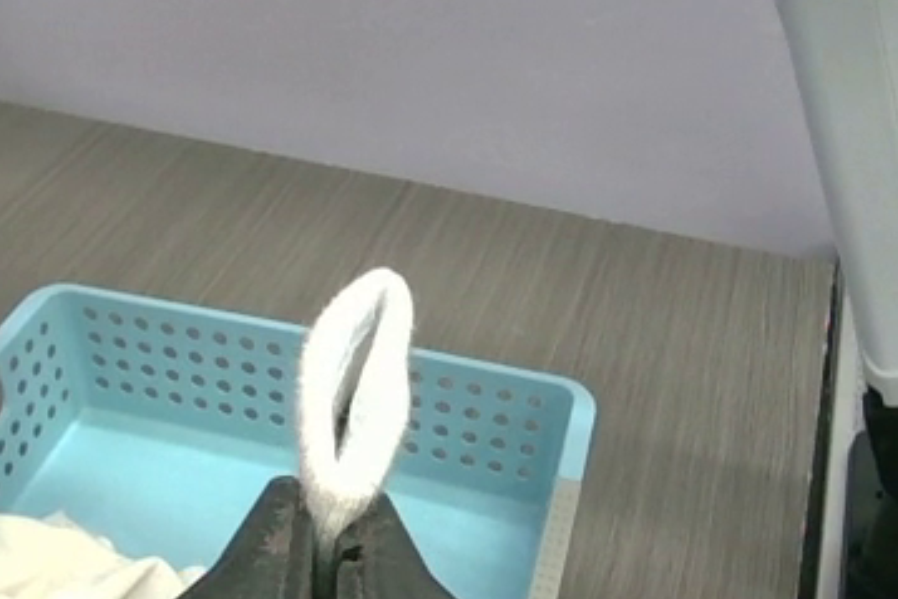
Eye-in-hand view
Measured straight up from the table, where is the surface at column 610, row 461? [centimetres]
0 centimeters
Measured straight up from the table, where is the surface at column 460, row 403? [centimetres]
6 centimeters
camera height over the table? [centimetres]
43 centimeters
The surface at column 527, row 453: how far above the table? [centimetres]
4 centimeters
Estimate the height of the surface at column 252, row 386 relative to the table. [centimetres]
4 centimeters
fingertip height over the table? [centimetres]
32 centimeters
